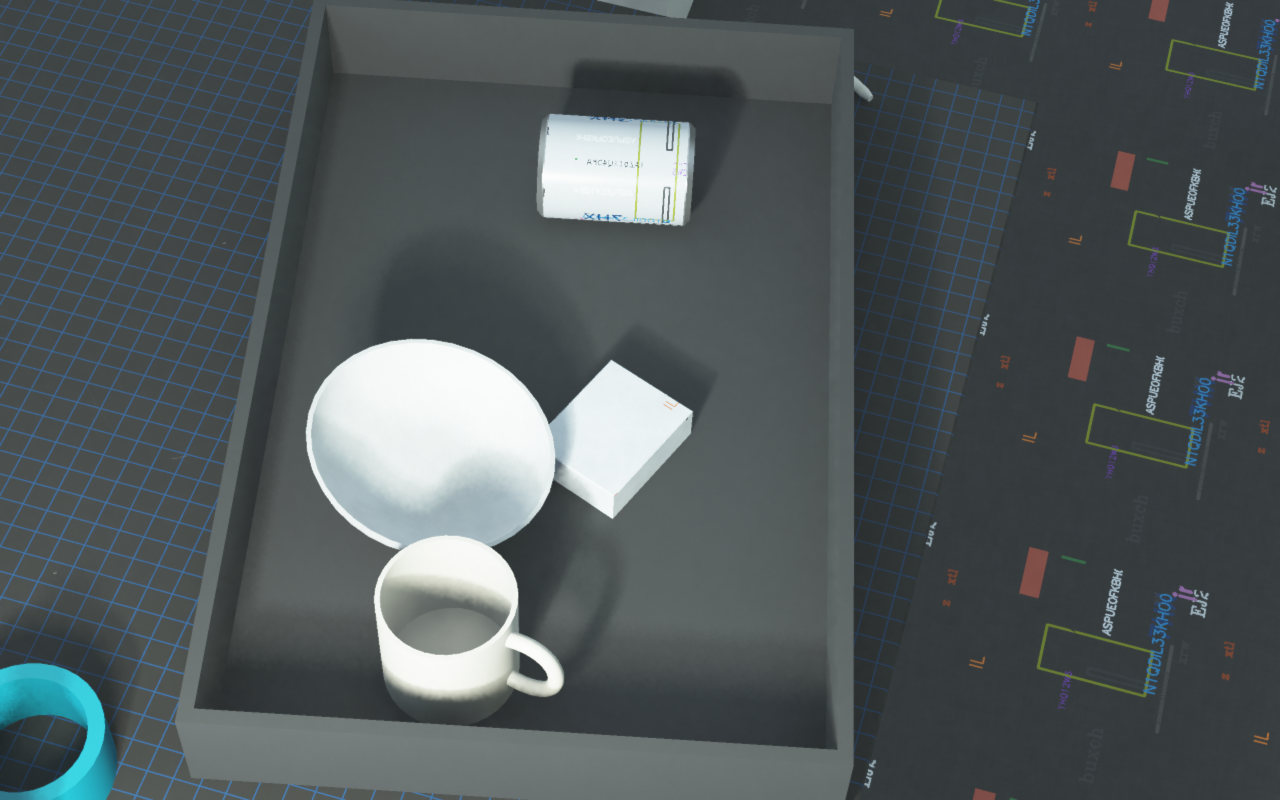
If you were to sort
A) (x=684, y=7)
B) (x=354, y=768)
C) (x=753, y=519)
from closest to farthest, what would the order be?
1. (x=354, y=768)
2. (x=753, y=519)
3. (x=684, y=7)

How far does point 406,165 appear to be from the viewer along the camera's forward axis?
5.542 feet

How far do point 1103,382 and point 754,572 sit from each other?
1.34 metres

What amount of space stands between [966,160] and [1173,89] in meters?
1.41

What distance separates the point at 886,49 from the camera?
120.04 inches

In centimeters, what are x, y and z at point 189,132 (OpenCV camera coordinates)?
(-33.7, -20.0, 170.5)

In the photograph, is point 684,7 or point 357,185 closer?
point 357,185

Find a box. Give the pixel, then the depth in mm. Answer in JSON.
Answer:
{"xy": [616, 437], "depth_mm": 1521}

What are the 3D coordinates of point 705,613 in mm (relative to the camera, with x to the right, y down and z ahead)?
(42, 138, 1478)

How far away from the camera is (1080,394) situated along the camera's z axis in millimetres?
2731

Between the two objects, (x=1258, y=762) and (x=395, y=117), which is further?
(x=1258, y=762)

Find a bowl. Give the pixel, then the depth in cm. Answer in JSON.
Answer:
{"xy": [429, 444], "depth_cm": 150.4}

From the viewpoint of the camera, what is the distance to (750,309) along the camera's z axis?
162.2cm

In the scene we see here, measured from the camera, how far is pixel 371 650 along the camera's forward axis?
145.4 centimetres

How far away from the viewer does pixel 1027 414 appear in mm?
2712

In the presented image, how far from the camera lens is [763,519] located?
152.1 cm

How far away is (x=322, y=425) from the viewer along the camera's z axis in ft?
4.81

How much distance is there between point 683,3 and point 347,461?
5.423 ft

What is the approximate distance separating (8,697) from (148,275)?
357 millimetres
